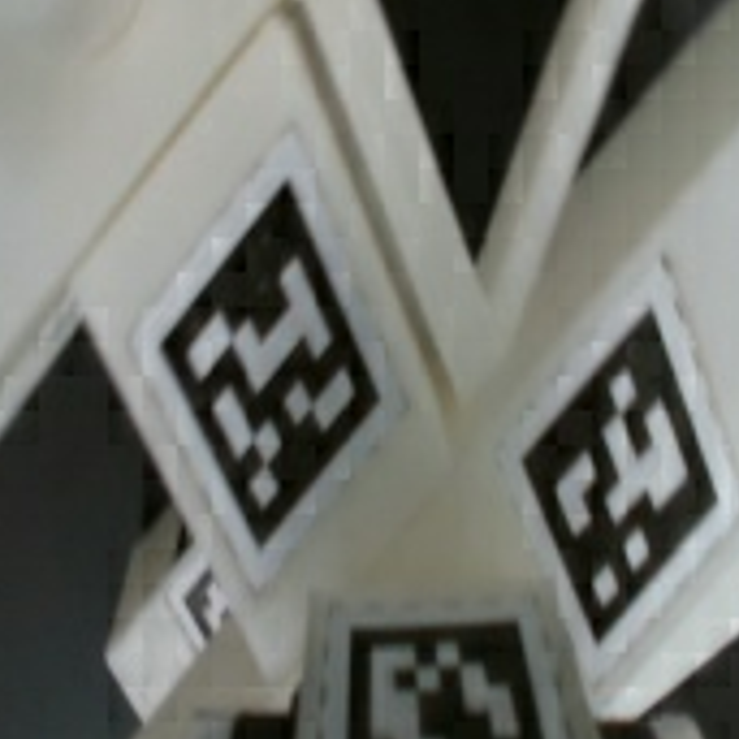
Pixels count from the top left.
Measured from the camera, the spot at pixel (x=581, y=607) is 0.096 meters away.
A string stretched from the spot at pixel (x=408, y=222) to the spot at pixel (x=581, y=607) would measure 0.039 meters.
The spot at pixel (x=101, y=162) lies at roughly 0.083 meters from the camera.
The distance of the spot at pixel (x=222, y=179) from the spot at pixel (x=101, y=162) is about 0.014 meters.
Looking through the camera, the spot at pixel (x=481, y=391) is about 0.097 meters away.
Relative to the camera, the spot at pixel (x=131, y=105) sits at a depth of 0.082 meters.
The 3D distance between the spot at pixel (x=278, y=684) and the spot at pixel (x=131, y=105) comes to 0.047 meters.
